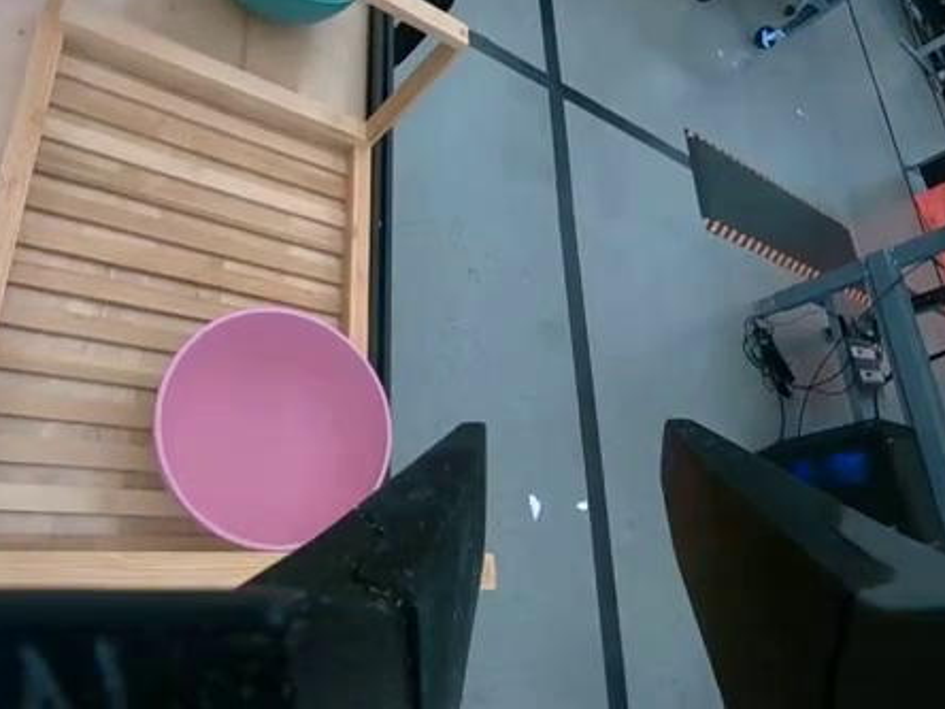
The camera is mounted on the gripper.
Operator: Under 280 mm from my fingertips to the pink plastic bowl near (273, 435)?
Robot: no
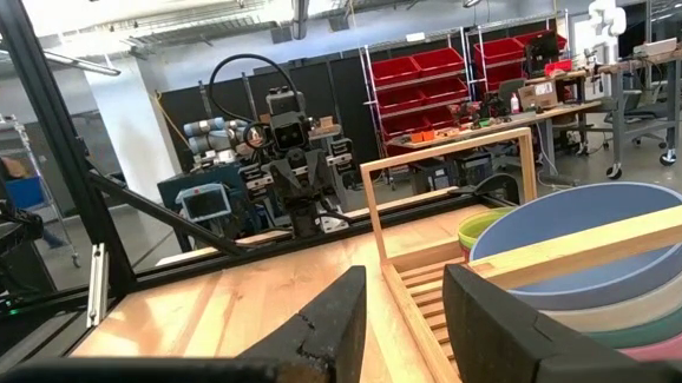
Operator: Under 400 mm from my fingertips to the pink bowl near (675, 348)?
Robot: yes
